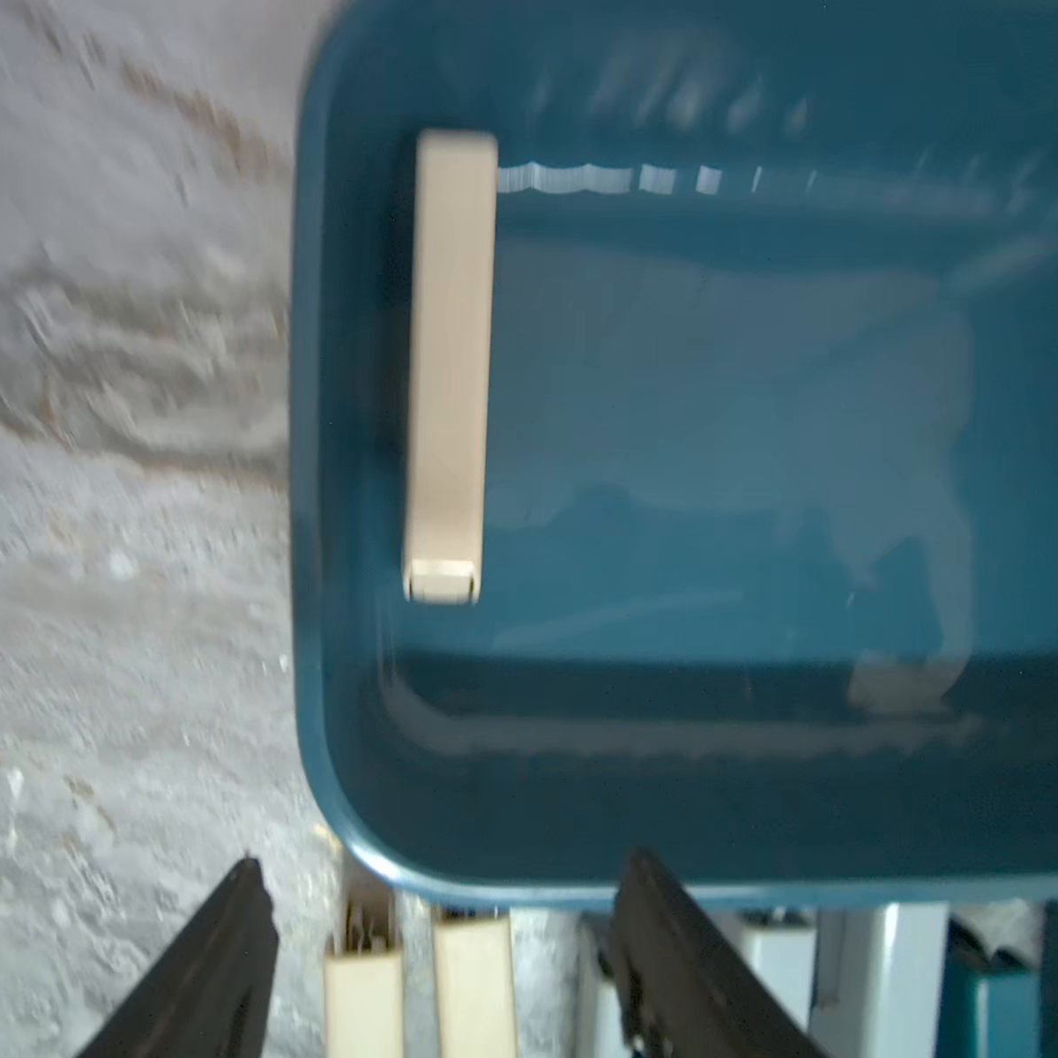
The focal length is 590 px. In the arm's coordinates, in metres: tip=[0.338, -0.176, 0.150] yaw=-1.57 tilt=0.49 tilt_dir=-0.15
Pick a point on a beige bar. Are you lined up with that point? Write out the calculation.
Beige bar: pixel (457, 156)
Spot straight below the gripper: (420, 683)
Error right in the picture ≈ 0.010 m
Error up in the picture ≈ 0.166 m
Picture right, in the arm's axes = (cos(yaw), sin(yaw)) = (cos(-1.57), sin(-1.57)) = (0.001, -1.000)
Picture up, in the arm's axes = (-sin(yaw), cos(yaw)) = (1.000, 0.001)
Move = error right × picture right + error up × picture up = 0.010 × (0.001, -1.000) + 0.166 × (1.000, 0.001) = (0.166, -0.010) m
Target = tip + move = (0.338, -0.176) + (0.166, -0.010) = (0.504, -0.186) m
Length of the move = √(0.166² + (-0.010)²) = 0.166 m
Lined up (within 0.02 m)? 0.166 ≥ 0.02, so no
